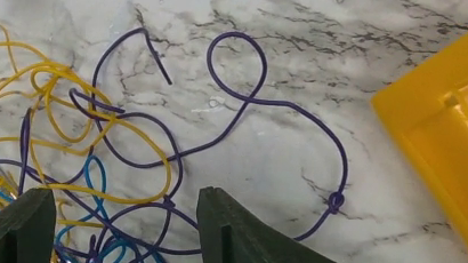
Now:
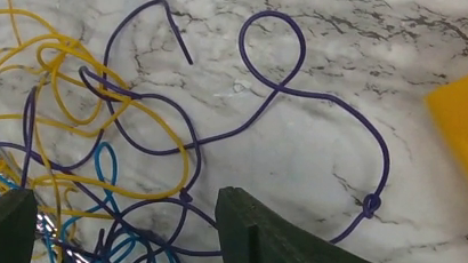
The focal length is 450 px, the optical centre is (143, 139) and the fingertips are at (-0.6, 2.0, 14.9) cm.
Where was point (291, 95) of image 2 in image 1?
[258, 106]
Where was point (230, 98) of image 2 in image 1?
[206, 113]
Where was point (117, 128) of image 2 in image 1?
[106, 146]
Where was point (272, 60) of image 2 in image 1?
[242, 77]
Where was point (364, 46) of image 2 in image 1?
[321, 61]
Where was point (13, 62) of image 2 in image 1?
[10, 88]
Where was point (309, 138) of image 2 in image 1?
[279, 146]
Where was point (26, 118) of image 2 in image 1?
[23, 137]
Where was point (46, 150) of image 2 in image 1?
[42, 168]
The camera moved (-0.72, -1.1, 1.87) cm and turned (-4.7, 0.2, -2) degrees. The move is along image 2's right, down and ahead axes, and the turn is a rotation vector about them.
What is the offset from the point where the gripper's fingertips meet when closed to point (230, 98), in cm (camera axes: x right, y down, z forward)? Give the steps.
In image 1: (206, 113)
Lens distortion: small
Corrected for the turn = (206, 113) rotated by (4.7, -0.2, 2) degrees = (206, 78)
Parallax in x = 206 - 230 = -24 px
Pixels from centre = 206 - 143 = 63 px
Depth = (focal length * move right - pixels from centre * move ahead) / parallax = (450 * (-0.72) - 63 * 1.87) / (-24) = (-324 - 117.81) / (-24) = -441.81 / (-24) = 18.4 cm
Right of the camera = (x - centre x) * depth / focal length = (230 - 143) * 18.4 / 450 = 3.6 cm
Down from the camera = (y - centre y) * depth / focal length = (98 - 139) * 18.4 / 450 = -1.7 cm
Offset = (right, down, depth) - fingertips = (3.6, -1.7, 18.4) - (-0.6, 2.0, 14.9) = (4.2, -3.7, 3.5) cm
Would the fingertips close on that exact spot? no
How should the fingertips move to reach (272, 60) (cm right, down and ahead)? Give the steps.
In image 1: (242, 77)
Lens distortion: small
Corrected for the turn = (242, 77) rotated by (4.7, -0.2, 2) degrees = (245, 42)
Parallax in x = 245 - 272 = -27 px
Pixels from centre = 245 - 143 = 102 px
Depth = (focal length * move right - pixels from centre * move ahead) / parallax = (450 * (-0.72) - 102 * 1.87) / (-27) = (-324 - 190.74) / (-27) = -514.74 / (-27) = 19.1 cm
Right of the camera = (x - centre x) * depth / focal length = (272 - 143) * 19.1 / 450 = 5.5 cm
Down from the camera = (y - centre y) * depth / focal length = (60 - 139) * 19.1 / 450 = -3.4 cm
Offset = (right, down, depth) - fingertips = (5.5, -3.4, 19.1) - (-0.6, 2.0, 14.9) = (6.1, -5.4, 4.2) cm
Would the fingertips close on that exact spot? no
